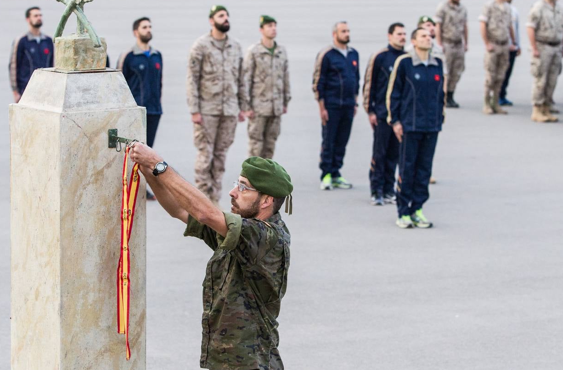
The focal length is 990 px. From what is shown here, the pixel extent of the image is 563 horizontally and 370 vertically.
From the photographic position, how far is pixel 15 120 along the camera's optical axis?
14.2 ft

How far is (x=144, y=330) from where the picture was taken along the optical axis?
15.2 feet

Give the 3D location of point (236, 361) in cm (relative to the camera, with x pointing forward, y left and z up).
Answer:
(464, 21, -83)

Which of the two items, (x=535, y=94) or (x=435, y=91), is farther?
(x=535, y=94)

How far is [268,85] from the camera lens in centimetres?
1203

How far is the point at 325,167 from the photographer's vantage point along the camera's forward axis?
1246 centimetres

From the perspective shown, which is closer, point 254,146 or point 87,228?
point 87,228

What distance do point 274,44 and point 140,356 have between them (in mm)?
8052

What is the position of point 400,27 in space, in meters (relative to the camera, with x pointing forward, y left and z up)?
(11.97, -1.44, 1.90)

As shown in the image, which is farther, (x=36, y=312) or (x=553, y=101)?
(x=553, y=101)

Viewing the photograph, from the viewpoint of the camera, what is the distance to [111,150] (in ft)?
14.1

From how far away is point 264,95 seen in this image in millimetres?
12037

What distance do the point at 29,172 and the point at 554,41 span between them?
14.3 meters

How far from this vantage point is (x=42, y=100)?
4.23m

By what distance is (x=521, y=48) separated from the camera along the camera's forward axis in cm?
3033

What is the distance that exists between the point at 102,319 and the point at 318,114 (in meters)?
13.7

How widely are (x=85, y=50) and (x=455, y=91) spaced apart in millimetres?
17823

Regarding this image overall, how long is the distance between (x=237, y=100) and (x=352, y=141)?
14.8 ft

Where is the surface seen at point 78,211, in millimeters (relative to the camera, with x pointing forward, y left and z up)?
(4223, 867, -114)

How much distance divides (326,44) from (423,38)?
17666 mm

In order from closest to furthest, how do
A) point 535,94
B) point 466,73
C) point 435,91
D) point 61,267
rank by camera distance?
point 61,267
point 435,91
point 535,94
point 466,73

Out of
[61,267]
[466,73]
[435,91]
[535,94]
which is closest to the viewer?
[61,267]

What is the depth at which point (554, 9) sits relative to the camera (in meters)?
17.0
